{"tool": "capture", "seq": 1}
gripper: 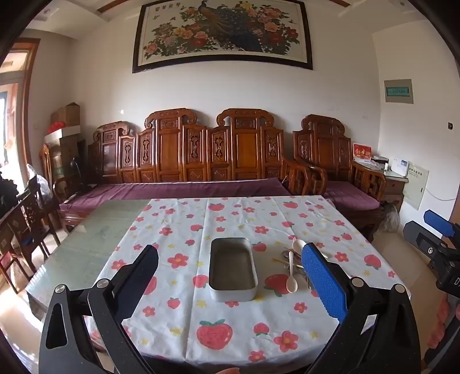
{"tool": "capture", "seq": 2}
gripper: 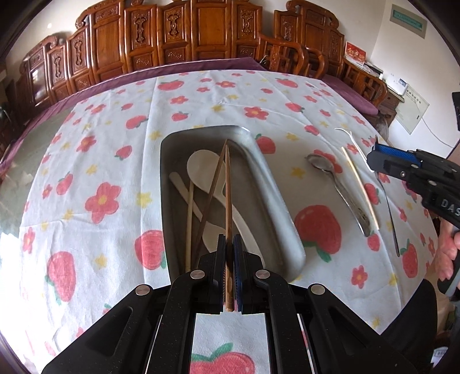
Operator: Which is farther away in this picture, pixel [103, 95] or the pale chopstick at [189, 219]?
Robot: pixel [103, 95]
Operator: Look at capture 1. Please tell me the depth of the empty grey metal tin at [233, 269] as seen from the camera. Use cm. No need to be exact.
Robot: approximately 50 centimetres
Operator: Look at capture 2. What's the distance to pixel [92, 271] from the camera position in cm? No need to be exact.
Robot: approximately 16 centimetres
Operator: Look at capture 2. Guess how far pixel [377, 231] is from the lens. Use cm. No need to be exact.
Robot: approximately 22 centimetres
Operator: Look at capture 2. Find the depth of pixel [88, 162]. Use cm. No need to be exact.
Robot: approximately 25 centimetres
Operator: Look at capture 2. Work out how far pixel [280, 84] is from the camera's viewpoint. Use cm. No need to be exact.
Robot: approximately 47 centimetres
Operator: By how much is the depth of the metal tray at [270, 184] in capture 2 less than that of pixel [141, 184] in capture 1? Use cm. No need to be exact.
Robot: 130 centimetres
